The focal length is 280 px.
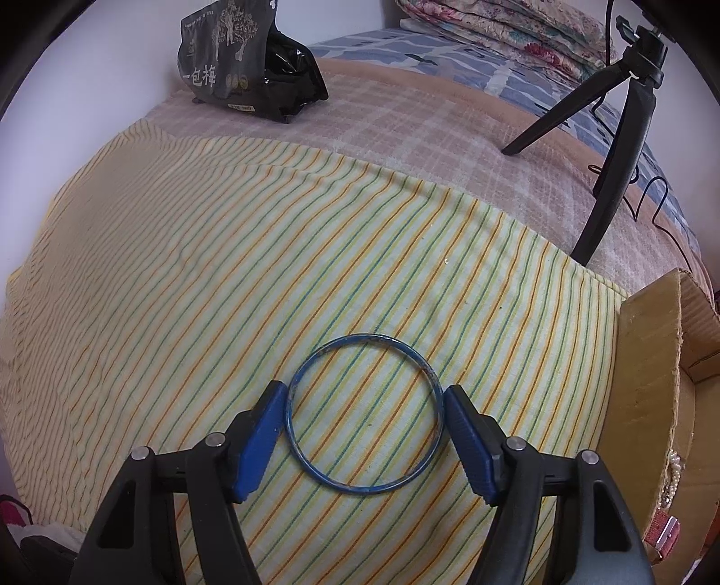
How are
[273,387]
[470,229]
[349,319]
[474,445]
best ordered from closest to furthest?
[474,445], [273,387], [349,319], [470,229]

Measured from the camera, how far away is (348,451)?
0.107 metres

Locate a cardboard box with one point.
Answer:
(652, 386)

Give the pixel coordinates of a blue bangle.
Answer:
[363,413]

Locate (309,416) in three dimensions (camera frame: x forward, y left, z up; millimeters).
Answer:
(112, 23, -44)

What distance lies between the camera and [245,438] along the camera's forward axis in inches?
2.87

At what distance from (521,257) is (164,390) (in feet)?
0.702

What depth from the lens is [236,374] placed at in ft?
0.389

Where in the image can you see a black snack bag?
(243, 59)

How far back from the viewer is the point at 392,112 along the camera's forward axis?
0.697 feet

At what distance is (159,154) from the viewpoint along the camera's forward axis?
19.0cm

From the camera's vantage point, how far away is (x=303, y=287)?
0.136m

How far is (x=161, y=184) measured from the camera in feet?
0.565

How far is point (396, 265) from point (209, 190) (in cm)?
14.7

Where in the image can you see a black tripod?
(620, 136)

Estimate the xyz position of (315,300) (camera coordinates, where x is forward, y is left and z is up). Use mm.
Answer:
(133, 23, 6)

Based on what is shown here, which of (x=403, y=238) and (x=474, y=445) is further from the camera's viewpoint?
(x=403, y=238)

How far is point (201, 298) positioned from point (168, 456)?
0.305 feet

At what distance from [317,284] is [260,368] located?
50 mm

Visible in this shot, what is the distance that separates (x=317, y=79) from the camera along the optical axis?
195mm
